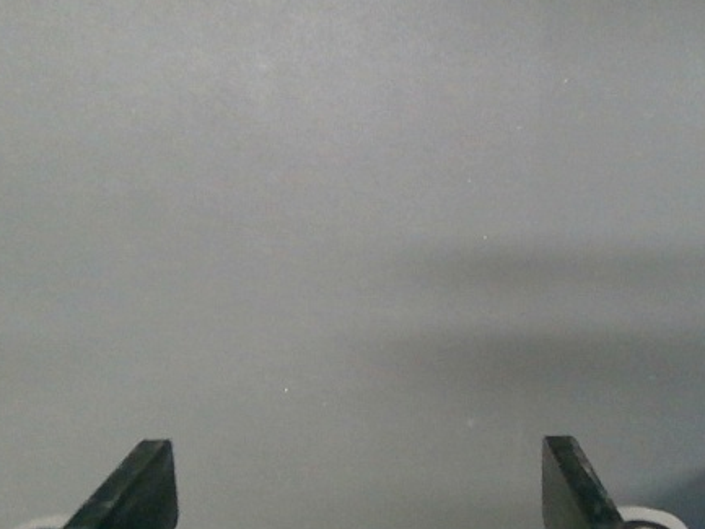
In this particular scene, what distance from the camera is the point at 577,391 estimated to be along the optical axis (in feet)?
1.714

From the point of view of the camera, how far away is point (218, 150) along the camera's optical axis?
1.663 ft

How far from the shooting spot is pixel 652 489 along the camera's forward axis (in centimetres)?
53.6

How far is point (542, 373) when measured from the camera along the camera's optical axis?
1.712ft

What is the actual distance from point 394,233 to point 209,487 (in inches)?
11.01

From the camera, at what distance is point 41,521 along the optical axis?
580 millimetres

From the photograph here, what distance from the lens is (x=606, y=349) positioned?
513 millimetres

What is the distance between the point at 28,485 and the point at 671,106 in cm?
63.1

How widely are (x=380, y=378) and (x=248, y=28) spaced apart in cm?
29.9

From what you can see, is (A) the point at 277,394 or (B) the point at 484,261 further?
(A) the point at 277,394

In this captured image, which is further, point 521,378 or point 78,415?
point 78,415

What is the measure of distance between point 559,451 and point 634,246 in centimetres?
40.2

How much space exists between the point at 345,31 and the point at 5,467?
47.8cm

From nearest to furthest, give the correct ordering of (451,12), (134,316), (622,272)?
(451,12) < (622,272) < (134,316)

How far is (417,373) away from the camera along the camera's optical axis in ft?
1.740

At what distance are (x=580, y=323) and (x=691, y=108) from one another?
0.190 m

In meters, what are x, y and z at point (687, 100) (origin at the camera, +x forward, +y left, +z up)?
(0.462, -0.259, 0.127)

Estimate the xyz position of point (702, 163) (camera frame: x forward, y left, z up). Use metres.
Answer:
(0.472, -0.275, 0.079)

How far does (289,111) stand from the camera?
0.495m

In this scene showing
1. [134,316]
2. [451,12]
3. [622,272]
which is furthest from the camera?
[134,316]

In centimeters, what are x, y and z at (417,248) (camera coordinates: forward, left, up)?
(51.1, -5.4, 1.3)

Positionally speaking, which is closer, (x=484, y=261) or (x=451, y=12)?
(x=451, y=12)

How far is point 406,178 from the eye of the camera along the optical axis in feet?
1.636
